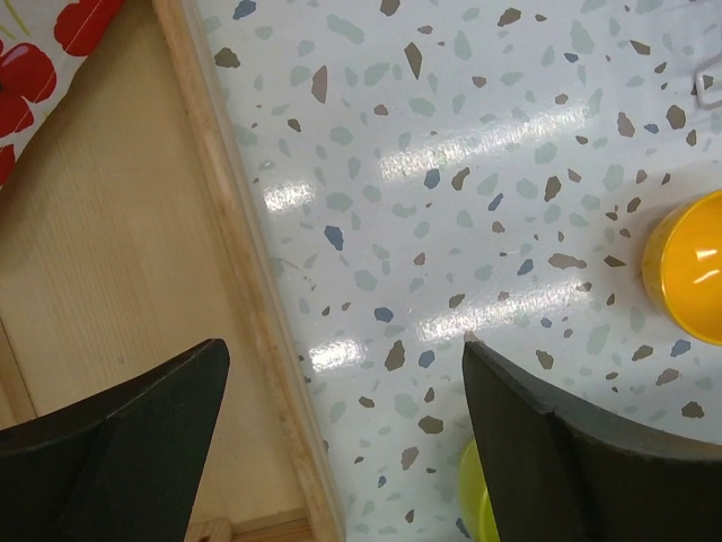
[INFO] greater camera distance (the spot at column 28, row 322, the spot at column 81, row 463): The spot at column 28, row 322.
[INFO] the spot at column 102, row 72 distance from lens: 12.8 inches.
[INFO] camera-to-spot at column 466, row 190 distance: 13.7 inches.
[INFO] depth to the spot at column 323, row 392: 14.4 inches.
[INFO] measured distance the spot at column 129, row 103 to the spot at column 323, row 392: 10.7 inches.
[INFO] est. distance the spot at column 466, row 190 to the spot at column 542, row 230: 2.7 inches.
